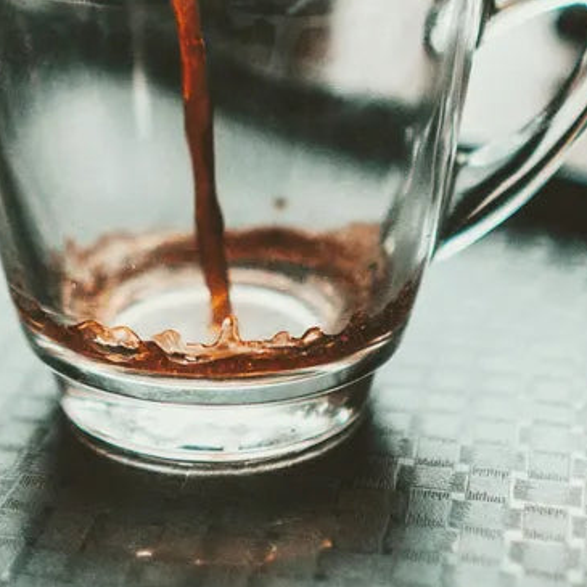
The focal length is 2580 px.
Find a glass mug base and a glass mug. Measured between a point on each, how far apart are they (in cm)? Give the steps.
Glass mug base: pixel (205, 398), depth ≈ 36.2 cm
Glass mug: pixel (287, 147), depth ≈ 39.2 cm
Offset in the image plane ≈ 3.6 cm
Depth offset = 39.2 - 36.2 = 3.0 cm
Distance = sqrt(offset in the image plane^2 + depth offset^2) = sqrt(3.6^2 + 3.0^2) = 4.7 cm
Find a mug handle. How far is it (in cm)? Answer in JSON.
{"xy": [563, 114], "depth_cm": 39.1}
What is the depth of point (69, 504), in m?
0.358
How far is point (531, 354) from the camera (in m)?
0.400
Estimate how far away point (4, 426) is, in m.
0.380
